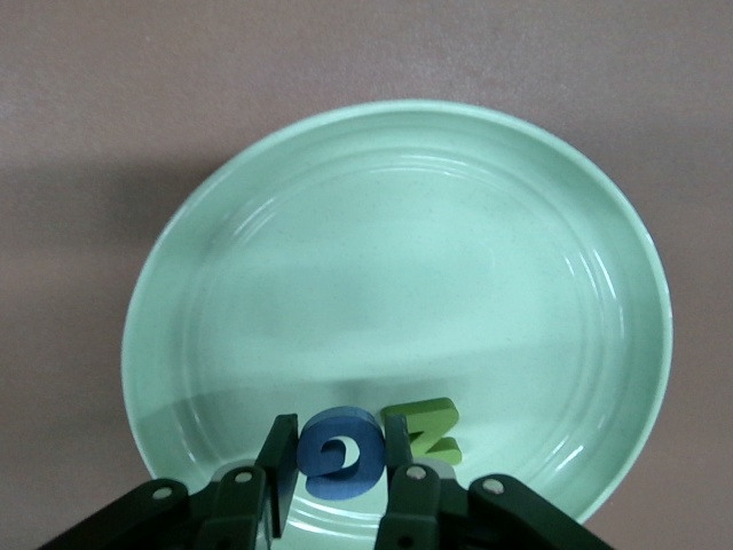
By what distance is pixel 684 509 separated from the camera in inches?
8.54

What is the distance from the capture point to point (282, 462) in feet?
0.431

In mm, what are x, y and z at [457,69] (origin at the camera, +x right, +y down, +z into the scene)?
(31, -73, 155)

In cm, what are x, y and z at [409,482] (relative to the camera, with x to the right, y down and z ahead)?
(1.0, 5.2, 11.2)

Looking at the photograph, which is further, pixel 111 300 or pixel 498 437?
pixel 498 437

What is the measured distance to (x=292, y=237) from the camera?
16.1 centimetres

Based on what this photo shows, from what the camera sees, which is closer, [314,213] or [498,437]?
[314,213]

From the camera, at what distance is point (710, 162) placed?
170 millimetres

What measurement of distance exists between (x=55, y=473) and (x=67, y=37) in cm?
17.1

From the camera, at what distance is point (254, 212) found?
15.4 centimetres

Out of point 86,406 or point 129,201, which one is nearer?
point 129,201

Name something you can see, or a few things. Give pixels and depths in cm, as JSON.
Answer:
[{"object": "blue letter", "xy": [340, 454], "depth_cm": 14.6}]

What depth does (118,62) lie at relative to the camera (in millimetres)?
147

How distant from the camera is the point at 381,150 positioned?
0.494 feet

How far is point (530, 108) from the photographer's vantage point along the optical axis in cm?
16.0

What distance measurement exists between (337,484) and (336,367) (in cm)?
4.6

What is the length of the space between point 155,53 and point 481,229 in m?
0.128

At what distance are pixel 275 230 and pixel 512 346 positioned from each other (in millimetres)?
104
